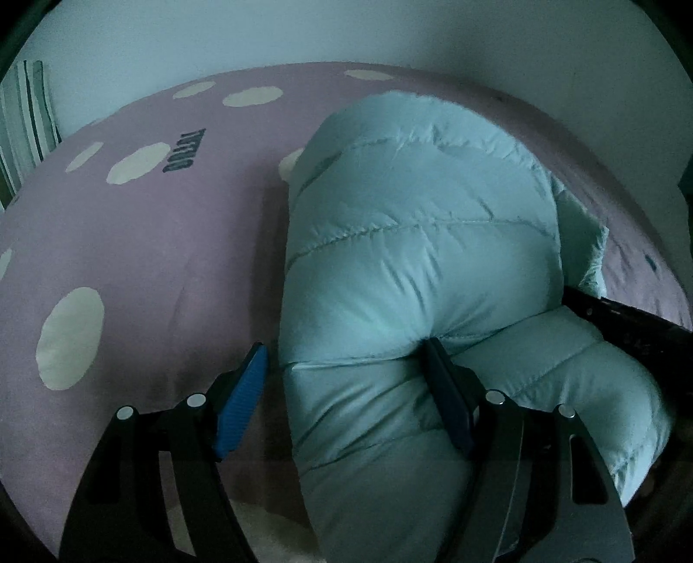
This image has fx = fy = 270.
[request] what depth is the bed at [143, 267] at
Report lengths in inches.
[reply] Approx. 6.3 inches.
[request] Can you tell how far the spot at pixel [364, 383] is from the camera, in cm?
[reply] Approx. 9.6 centimeters.
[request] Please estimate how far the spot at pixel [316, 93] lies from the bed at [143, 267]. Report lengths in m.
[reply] Approx. 0.364 meters.
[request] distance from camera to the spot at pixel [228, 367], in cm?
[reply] Approx. 13.4 centimeters.
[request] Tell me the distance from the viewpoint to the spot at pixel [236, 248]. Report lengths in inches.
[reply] Approx. 7.1 inches.
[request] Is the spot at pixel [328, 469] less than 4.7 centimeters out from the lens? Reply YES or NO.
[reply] NO.
